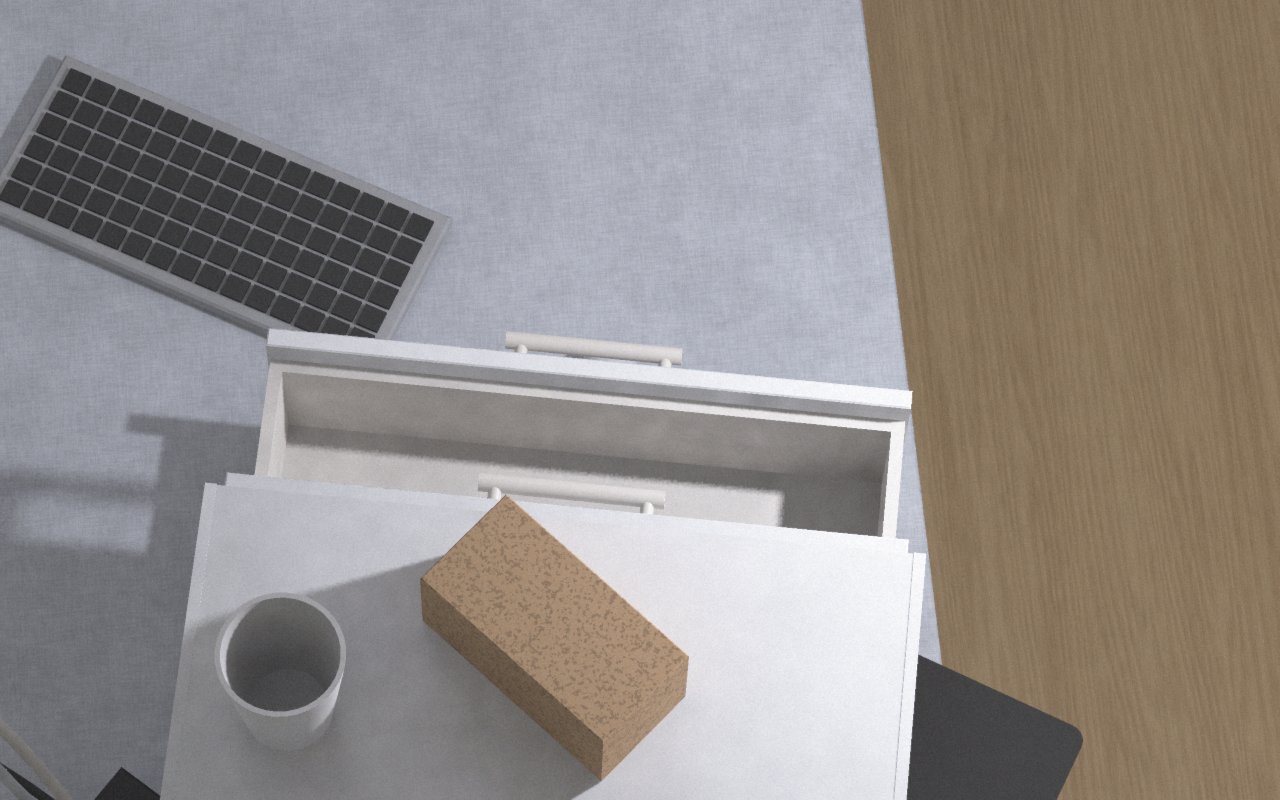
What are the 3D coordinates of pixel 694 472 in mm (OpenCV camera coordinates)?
(34, 46, 3021)

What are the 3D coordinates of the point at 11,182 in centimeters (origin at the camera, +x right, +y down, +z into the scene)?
(-43.7, -15.1, 334.1)

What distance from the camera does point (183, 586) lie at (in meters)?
3.25

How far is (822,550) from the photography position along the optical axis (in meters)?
2.75

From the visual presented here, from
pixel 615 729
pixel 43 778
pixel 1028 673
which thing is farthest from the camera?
pixel 1028 673

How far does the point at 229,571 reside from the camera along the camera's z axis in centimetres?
274.0

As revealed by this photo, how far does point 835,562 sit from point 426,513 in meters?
0.24

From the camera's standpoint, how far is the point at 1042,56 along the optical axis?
4.39m

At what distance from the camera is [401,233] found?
3335 mm

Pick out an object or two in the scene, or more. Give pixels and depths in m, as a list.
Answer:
- cup (282, 667): 2.712 m
- keyboard (214, 211): 3.335 m

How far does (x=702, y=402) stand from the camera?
294.6cm

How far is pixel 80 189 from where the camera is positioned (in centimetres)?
334.0

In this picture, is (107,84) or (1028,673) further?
(1028,673)

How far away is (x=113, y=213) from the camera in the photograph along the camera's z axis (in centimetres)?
333.3

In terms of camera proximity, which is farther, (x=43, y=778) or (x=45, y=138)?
(x=45, y=138)

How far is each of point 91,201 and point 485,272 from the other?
27.8 cm

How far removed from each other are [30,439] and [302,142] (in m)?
0.29

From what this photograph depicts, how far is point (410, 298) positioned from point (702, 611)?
642mm
